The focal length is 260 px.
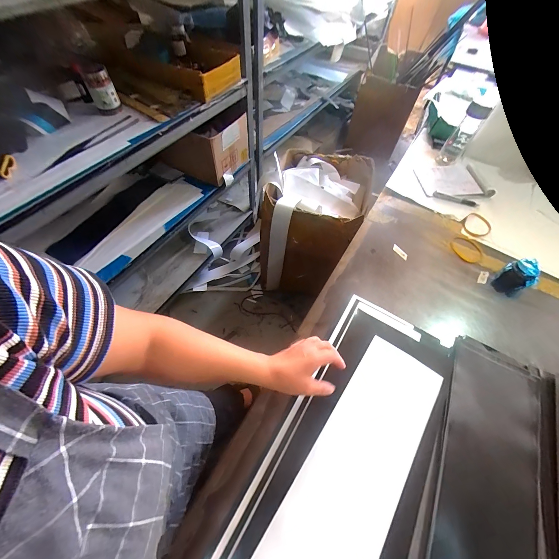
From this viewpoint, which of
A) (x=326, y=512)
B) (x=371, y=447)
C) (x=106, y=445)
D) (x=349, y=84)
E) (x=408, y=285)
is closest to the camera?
(x=106, y=445)

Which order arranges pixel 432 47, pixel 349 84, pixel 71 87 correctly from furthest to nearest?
pixel 349 84
pixel 432 47
pixel 71 87

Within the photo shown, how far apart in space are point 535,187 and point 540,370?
656mm

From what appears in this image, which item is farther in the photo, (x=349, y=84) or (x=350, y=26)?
(x=349, y=84)

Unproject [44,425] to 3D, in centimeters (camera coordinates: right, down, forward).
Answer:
(-14.3, 8.9, 15.7)

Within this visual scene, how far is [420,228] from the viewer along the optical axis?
2.365ft

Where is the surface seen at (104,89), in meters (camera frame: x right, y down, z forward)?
(-0.563, -0.613, 0.834)

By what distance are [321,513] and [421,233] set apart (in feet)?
2.17

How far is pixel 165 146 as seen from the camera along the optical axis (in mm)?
1019

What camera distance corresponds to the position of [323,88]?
1.86 metres

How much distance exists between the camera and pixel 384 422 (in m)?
0.46

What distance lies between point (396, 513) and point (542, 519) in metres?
0.22

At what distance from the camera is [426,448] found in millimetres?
430

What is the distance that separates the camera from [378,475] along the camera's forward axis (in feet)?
1.35

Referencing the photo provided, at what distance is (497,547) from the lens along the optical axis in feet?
1.18

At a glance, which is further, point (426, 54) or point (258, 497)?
point (426, 54)

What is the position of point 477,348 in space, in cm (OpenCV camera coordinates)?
(40.1, 13.9, 52.4)

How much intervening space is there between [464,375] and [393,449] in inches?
8.09

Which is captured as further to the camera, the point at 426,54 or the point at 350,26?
the point at 426,54

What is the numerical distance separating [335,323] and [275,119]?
5.639ft

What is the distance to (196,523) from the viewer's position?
0.38 m

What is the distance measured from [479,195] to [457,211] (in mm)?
118

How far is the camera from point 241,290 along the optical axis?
1571 millimetres
